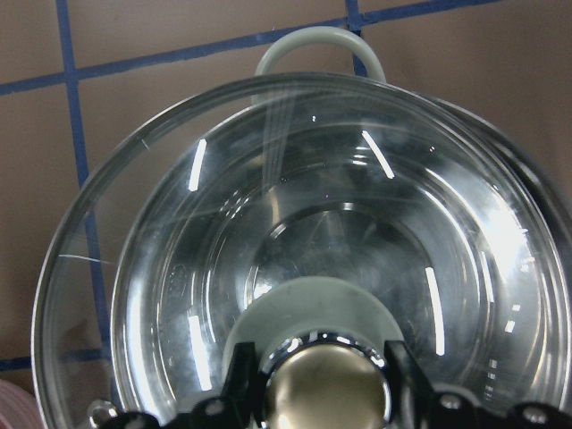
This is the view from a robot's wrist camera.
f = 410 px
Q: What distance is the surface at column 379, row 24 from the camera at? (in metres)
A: 0.330 m
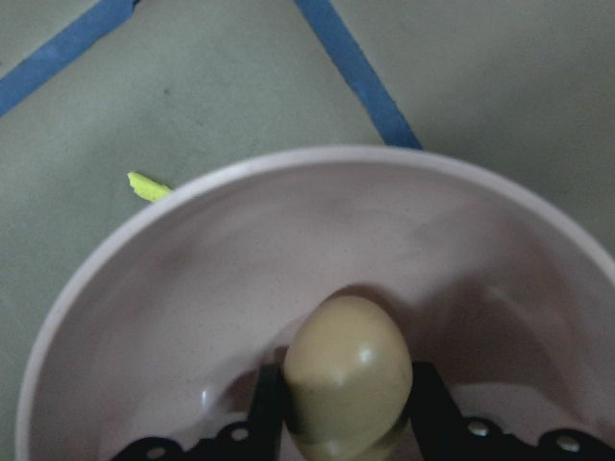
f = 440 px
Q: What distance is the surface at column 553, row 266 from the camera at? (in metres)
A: 0.126 m
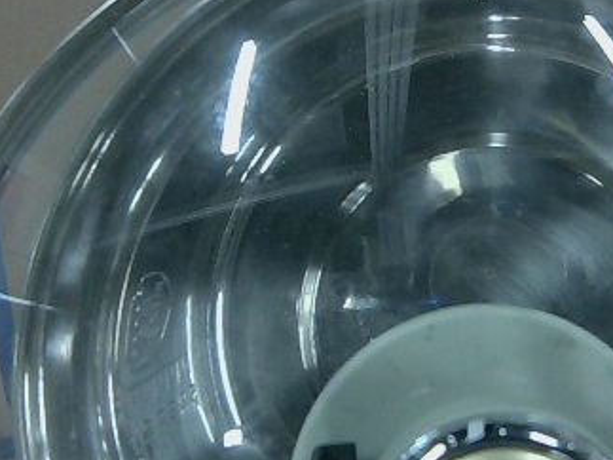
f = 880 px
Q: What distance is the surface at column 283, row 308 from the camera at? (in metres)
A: 0.275 m
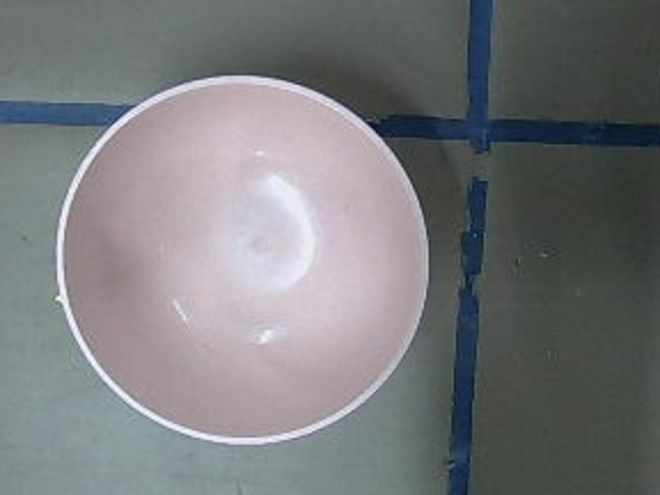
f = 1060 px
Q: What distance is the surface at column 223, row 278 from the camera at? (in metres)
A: 0.487 m
